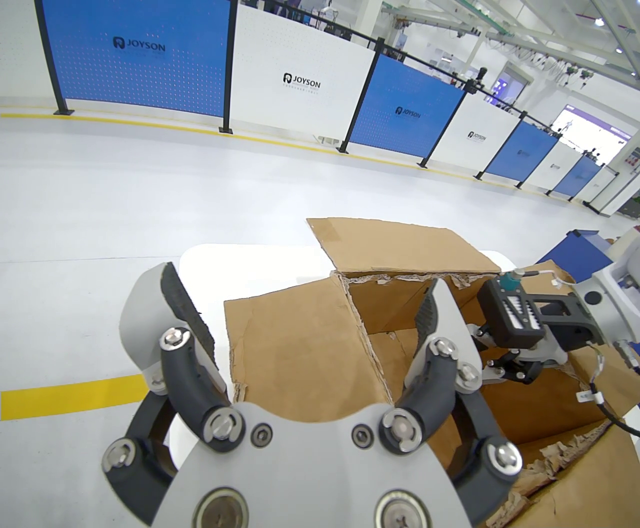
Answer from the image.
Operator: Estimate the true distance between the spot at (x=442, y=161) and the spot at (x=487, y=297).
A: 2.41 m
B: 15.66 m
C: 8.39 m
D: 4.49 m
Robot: D: 4.49 m
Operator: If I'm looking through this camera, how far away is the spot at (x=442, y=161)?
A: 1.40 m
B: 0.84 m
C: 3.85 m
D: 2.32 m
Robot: C: 3.85 m
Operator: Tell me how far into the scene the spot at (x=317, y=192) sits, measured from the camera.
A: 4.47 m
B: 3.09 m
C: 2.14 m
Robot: C: 2.14 m
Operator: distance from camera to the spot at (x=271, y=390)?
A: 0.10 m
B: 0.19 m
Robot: B: 0.19 m
